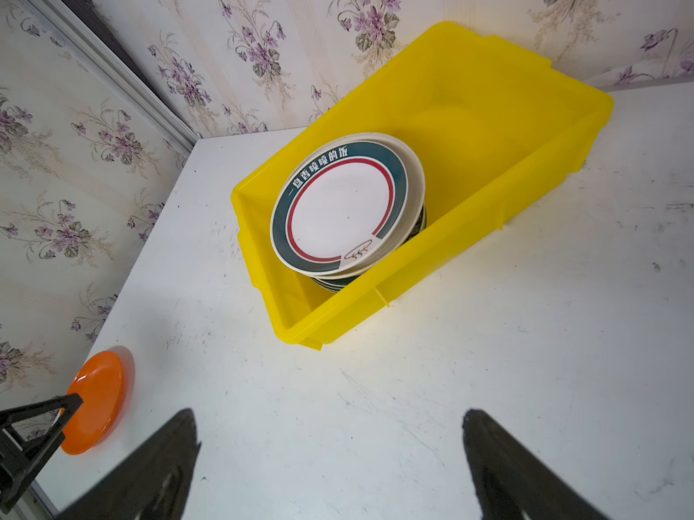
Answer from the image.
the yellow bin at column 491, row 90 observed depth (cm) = 37.3
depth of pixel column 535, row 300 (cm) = 31.3
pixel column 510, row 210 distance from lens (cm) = 32.9
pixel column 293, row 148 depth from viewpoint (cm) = 40.0
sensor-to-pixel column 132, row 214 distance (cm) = 64.6
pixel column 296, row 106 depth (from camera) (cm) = 57.0
